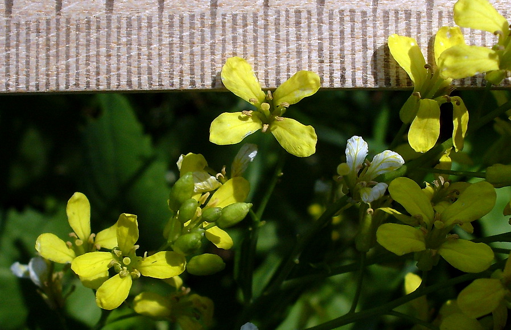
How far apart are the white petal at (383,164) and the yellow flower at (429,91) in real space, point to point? 1.0 cm
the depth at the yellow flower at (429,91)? 8.0 cm
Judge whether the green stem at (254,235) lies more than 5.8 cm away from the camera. yes
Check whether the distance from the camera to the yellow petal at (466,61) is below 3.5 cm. no
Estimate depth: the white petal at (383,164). 7.6 cm
